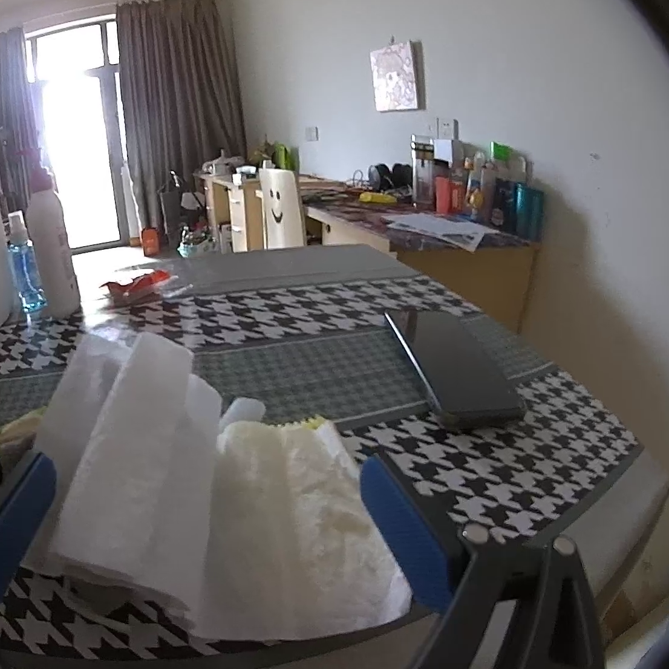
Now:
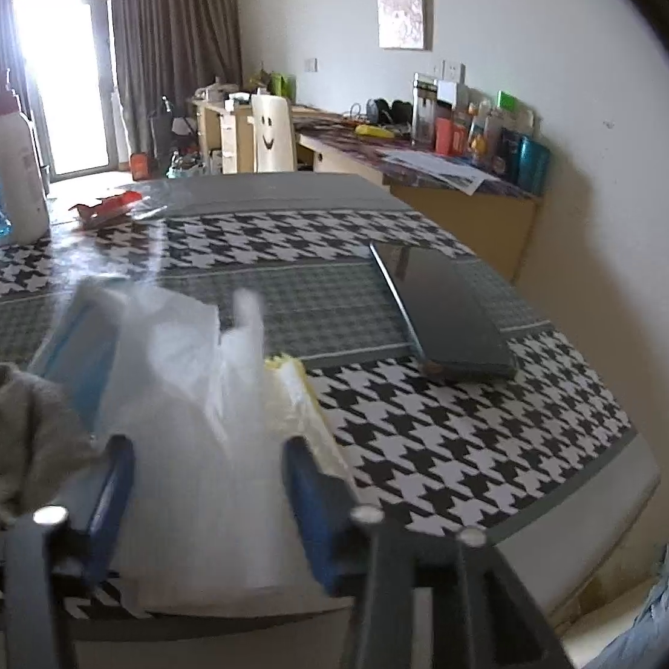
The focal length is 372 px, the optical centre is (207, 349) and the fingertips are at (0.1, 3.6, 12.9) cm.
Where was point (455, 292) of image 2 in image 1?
[465, 348]
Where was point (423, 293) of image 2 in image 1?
[436, 352]
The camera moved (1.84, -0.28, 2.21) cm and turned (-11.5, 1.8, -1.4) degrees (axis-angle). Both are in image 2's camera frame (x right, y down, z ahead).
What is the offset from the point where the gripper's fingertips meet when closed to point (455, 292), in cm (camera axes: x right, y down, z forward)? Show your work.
Same point in image 1: (465, 348)
Lens distortion: too large to triangulate
Depth by eye ~ 23.1 cm
Right of the camera ~ 18.6 cm
Down from the camera ~ -4.3 cm
From the fingertips = (right, down, depth) - fingertips = (18.6, -4.3, 23.1) - (0.1, 3.6, 12.9) = (18.5, -7.9, 10.2) cm
Would closing now pinch that exact spot? no
